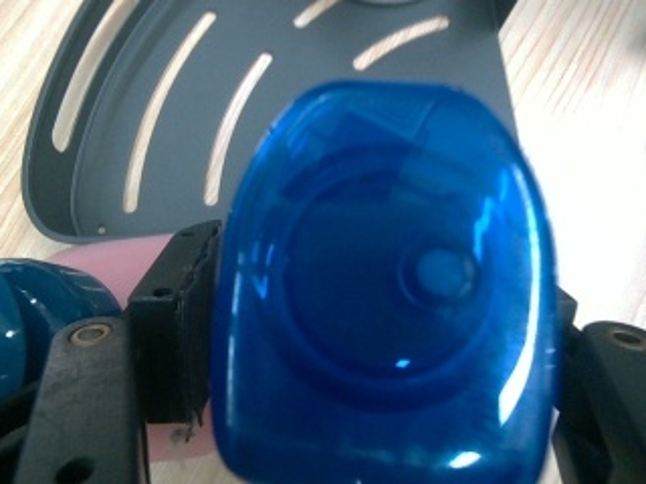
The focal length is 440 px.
- Say the depth of the surface at 324,79.
- Approximately 226 mm.
- how far away is the surface at 188,95 from the camera in this shot
- Approximately 224 mm.
- What's the distance from my viewpoint to the surface at 198,57?
- Approximately 228 mm.
- What is the true 3D distance from the surface at 342,53 to the surface at 188,95?
- Approximately 83 mm.
- Is it more than 400 mm from the camera to the surface at 342,53? Reply YES or NO.
- NO.
- The surface at 212,162 — depth?
- Approximately 217 mm.
- Distance from camera to the surface at 618,240: does it exceed 120 mm? Reply YES or NO.
- YES.
- distance camera the surface at 610,305
- Approximately 207 mm.
